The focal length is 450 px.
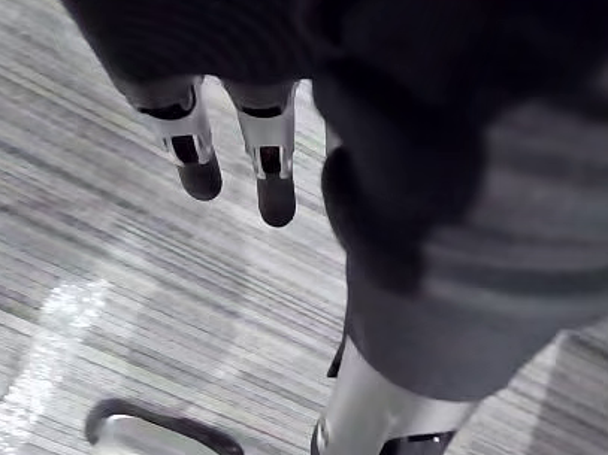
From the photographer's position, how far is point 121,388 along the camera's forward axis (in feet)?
1.578

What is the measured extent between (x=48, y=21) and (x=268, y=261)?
35.3 cm

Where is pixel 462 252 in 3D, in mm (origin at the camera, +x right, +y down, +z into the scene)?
(22, 4, 62)

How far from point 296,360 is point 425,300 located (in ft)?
1.582

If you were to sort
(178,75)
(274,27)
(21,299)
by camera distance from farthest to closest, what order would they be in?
(21,299), (178,75), (274,27)

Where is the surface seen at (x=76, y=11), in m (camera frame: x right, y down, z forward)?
(-0.039, -0.037, 0.087)

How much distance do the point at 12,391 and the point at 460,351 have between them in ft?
1.725

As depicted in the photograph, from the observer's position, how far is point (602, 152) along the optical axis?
4.8cm

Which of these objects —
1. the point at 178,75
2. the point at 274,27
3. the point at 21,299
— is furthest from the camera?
the point at 21,299

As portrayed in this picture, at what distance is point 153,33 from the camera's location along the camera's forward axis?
87 millimetres

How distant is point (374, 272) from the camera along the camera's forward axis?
0.073 metres

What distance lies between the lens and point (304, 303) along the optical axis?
544 mm

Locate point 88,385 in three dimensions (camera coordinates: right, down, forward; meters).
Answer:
(-0.225, 0.168, 0.477)

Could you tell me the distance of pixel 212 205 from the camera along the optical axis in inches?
21.32

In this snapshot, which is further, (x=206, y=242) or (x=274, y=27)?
(x=206, y=242)

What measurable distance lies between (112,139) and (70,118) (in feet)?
0.151

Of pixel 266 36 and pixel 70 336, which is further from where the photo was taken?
pixel 70 336

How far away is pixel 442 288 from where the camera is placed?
0.222 ft

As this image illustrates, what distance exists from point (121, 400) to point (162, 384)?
0.044m

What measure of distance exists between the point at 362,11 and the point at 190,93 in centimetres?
9.4

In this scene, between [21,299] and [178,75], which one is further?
[21,299]

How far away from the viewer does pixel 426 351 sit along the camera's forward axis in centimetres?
7.8

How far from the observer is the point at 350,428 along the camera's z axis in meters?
0.101
